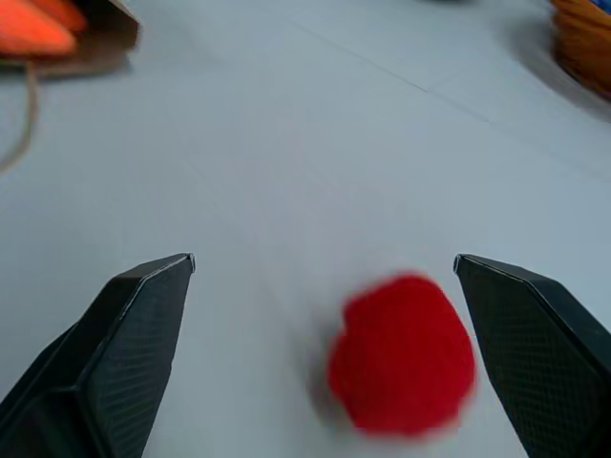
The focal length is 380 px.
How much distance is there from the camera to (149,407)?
0.073 metres

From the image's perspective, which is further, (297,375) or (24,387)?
(297,375)

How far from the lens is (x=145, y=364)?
0.234 feet

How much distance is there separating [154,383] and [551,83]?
517 mm

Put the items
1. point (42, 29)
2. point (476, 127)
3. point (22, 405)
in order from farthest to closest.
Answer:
point (476, 127), point (42, 29), point (22, 405)

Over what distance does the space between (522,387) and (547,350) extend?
0.040 ft

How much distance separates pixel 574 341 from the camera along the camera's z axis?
6.0 cm

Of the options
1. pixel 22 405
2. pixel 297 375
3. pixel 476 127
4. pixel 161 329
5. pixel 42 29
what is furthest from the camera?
pixel 476 127

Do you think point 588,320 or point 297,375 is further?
point 297,375

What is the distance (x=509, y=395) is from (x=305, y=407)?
9.2 cm

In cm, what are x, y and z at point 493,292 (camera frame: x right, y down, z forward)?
(4.4, 1.5, 8.5)

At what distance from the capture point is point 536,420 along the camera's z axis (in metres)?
0.069

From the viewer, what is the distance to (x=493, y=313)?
0.085 meters

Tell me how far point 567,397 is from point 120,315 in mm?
76

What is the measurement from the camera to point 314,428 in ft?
0.477

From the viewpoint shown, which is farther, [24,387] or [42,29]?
[42,29]

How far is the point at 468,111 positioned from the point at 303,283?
10.69 inches

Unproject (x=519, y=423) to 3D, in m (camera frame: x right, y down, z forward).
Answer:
(0.044, 0.039, 0.074)

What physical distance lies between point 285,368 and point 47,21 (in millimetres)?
248

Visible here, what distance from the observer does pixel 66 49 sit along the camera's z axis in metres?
0.237

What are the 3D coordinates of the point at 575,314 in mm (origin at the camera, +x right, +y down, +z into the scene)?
(48, 15, 64)

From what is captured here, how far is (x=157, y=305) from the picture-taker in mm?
78

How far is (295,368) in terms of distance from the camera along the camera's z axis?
0.161 metres
